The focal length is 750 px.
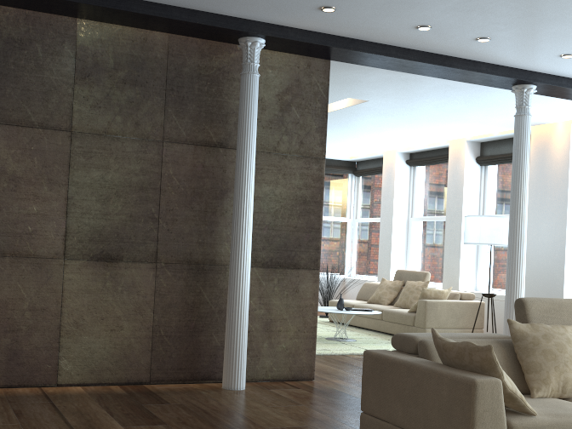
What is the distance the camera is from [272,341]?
6.62 meters

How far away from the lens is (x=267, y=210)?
21.7 ft

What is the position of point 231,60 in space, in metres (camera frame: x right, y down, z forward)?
(-0.47, -1.32, 6.48)

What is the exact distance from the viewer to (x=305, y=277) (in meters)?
6.77

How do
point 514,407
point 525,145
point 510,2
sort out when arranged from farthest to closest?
point 525,145 → point 510,2 → point 514,407

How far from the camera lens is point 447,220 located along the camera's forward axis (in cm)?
1220

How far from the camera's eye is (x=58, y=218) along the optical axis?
5799 mm

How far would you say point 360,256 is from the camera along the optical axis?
49.2ft

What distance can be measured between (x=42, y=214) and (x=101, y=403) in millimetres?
1528

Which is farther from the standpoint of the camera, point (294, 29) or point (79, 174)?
point (294, 29)

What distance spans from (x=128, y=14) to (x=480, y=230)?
223 inches

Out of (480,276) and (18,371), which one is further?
(480,276)

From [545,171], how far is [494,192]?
144 cm

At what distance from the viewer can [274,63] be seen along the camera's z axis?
21.9 feet

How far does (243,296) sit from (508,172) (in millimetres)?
6687

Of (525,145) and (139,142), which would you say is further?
(525,145)

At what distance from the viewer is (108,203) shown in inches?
235

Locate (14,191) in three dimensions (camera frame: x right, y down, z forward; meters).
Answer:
(-2.08, -0.17, 5.65)

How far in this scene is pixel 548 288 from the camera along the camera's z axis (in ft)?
33.6

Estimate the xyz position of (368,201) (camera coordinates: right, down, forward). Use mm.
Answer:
(1617, -255, 14942)

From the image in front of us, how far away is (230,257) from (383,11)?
2.27m

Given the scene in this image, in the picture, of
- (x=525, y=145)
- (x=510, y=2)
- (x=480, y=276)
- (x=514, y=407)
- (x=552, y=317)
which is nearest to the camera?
(x=514, y=407)

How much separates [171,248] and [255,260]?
2.55 ft
